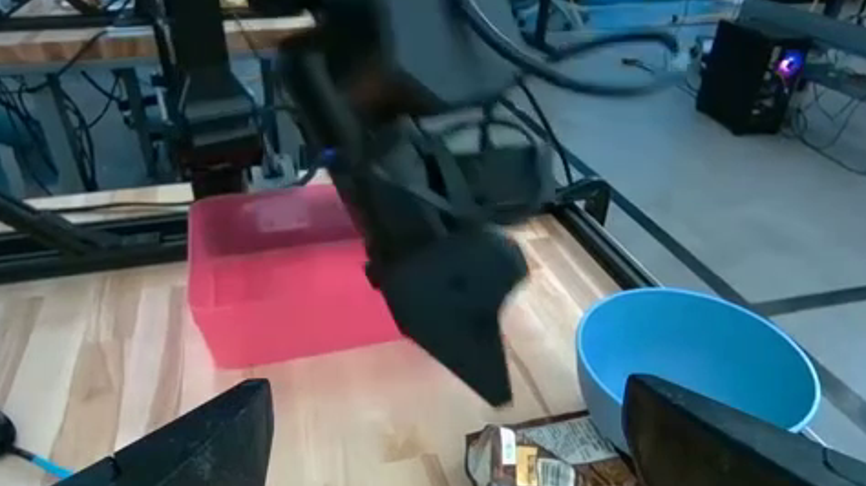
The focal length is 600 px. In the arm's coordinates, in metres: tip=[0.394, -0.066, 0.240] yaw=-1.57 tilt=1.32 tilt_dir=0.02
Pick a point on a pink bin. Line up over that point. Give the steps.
Pink bin: at (285, 300)
Where the gripper would land: below the picture
Error right in the picture ≈ -0.111 m
Error up in the picture ≈ 0.290 m
Picture right, in the arm's axes = (cos(yaw), sin(yaw)) = (cos(-1.57), sin(-1.57)) = (0.001, -1.000)
Picture up, in the arm's axes = (-sin(yaw), cos(yaw)) = (1.000, 0.001)
Move = error right × picture right + error up × picture up = -0.111 × (0.001, -1.000) + 0.290 × (1.000, 0.001) = (0.290, 0.111) m
Target = tip + move = (0.394, -0.066) + (0.290, 0.111) = (0.684, 0.045) m
Length of the move = √(0.290² + 0.111²) = 0.311 m
Lined up before moving (within 0.02 m)? 0.311 ≥ 0.02, so no
